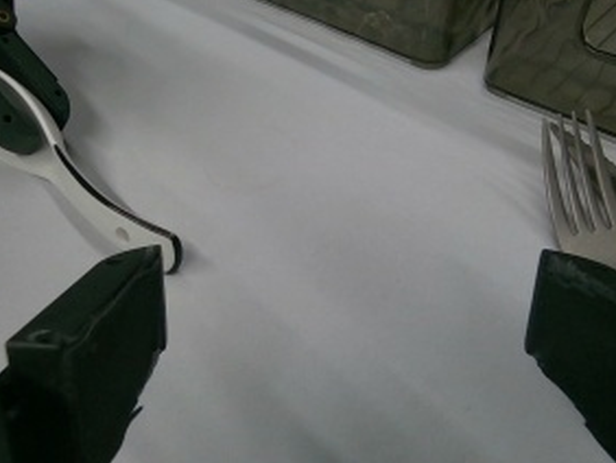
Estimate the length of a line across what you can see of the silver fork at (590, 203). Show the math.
True size ≈ 2.4 cm
Edges: (553, 218), (615, 195)
Size in pixels = √((615 - 553)² + (218 - 195)²) = 66 px
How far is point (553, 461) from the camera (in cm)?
11.6
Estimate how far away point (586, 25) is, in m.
0.164
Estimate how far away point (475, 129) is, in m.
0.193
